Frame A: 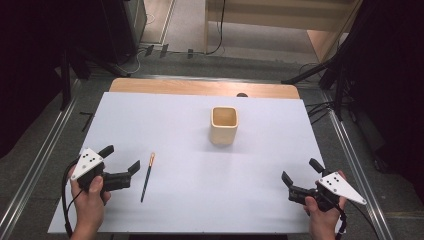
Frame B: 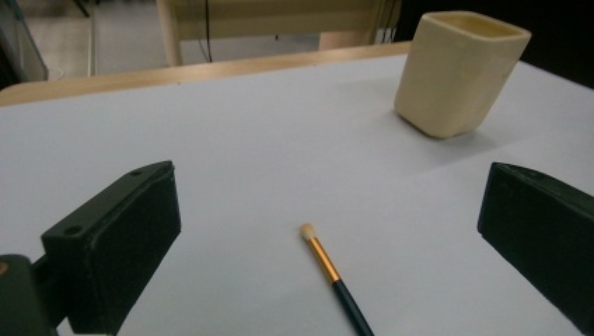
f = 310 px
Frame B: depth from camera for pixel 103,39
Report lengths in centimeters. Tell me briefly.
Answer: Somewhere near 233.3 cm.
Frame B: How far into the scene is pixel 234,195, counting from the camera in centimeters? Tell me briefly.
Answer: It's about 25.0 cm away.
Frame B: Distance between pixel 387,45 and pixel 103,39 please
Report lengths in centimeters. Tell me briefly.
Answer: Around 250.6 cm, point to point.
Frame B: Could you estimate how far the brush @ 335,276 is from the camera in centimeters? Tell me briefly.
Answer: About 19.5 cm.
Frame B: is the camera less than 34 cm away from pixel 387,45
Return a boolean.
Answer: False
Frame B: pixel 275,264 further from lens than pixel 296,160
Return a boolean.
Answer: False
